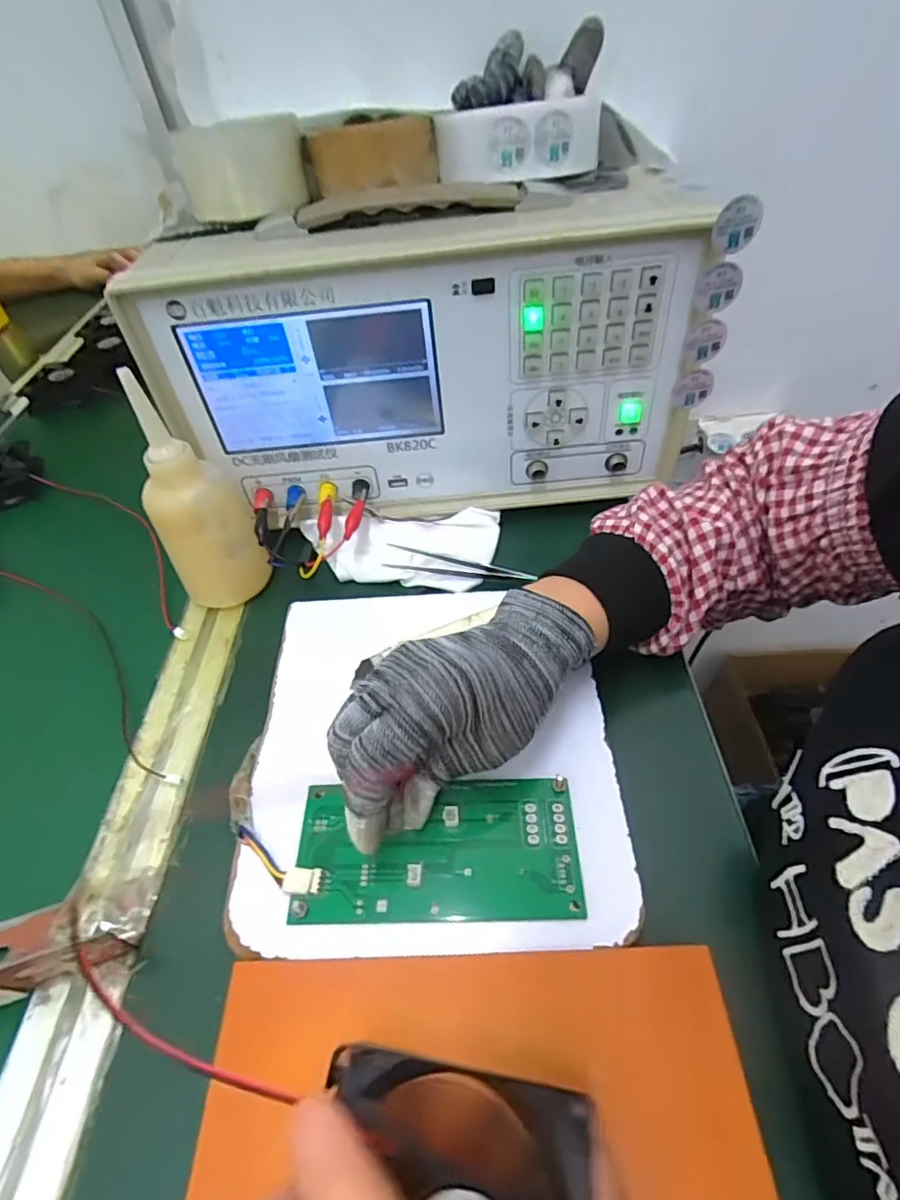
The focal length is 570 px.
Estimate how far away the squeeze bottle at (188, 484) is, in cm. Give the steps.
Edge pixels: (126, 367), (244, 604)
Real size ~ 17.8 cm
Size in the image = sqrt((244 - 126)**2 + (604 - 367)**2) = 265 px
Depth = focal length * real size / size in the image = 570 * 17.8 / 265 = 38.3 cm
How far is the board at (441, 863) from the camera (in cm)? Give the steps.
Edge pixels: (296, 857), (577, 851)
Real size ~ 13.6 cm
Size in the image = sqrt((577 - 296)**2 + (857 - 851)**2) = 281 px
Depth = focal length * real size / size in the image = 570 * 13.6 / 281 = 27.6 cm
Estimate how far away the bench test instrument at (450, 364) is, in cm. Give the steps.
Edge pixels: (107, 299), (720, 210)
Real size ~ 44.1 cm
Size in the image = sqrt((720 - 107)**2 + (299 - 210)**2) = 619 px
Depth = focal length * real size / size in the image = 570 * 44.1 / 619 = 40.6 cm
